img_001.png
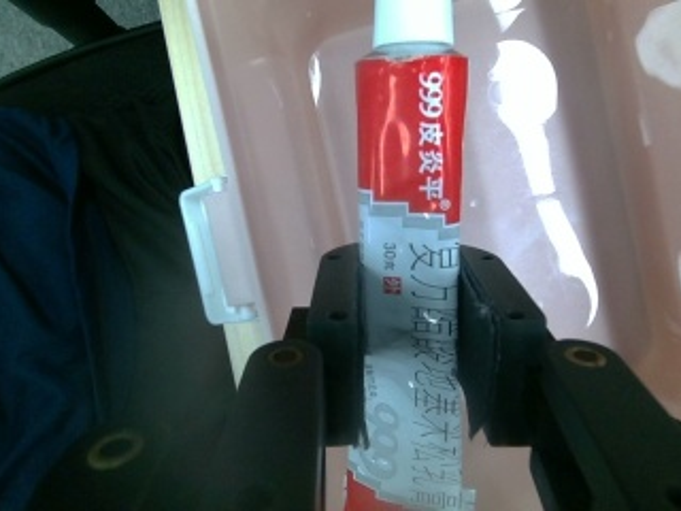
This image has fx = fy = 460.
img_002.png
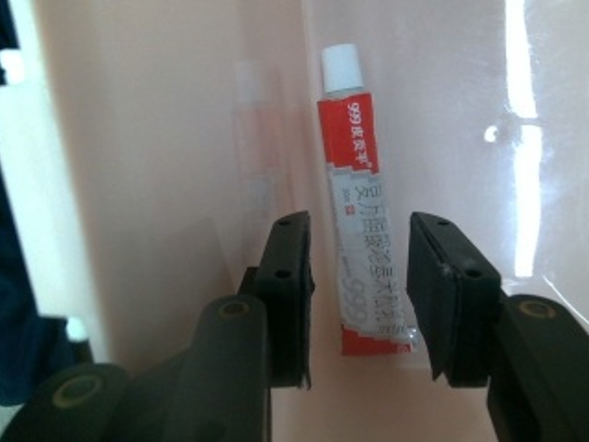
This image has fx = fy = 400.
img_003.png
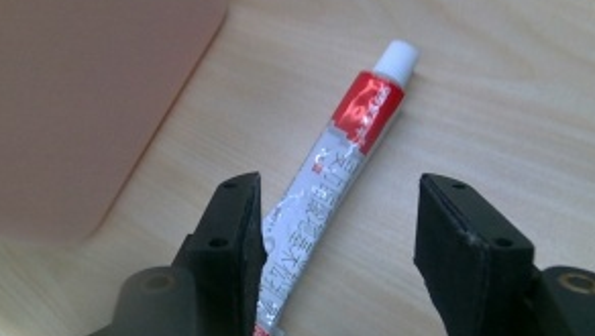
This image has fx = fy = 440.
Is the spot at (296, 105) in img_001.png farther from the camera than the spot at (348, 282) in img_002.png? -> yes
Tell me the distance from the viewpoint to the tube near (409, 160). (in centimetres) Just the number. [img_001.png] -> 8.8
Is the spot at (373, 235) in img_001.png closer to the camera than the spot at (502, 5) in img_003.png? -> yes
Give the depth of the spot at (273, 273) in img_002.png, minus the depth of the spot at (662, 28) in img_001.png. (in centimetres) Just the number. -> -13.4
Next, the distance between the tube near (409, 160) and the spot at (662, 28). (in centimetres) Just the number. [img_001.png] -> 20.7
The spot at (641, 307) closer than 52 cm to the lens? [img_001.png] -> yes
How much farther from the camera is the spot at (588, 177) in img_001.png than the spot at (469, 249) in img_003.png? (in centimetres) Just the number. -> 15.1
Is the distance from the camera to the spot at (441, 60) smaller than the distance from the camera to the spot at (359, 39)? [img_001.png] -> yes
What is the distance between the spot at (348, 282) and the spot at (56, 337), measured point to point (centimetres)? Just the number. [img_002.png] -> 22.7
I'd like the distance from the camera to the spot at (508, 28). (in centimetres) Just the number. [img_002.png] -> 14.3
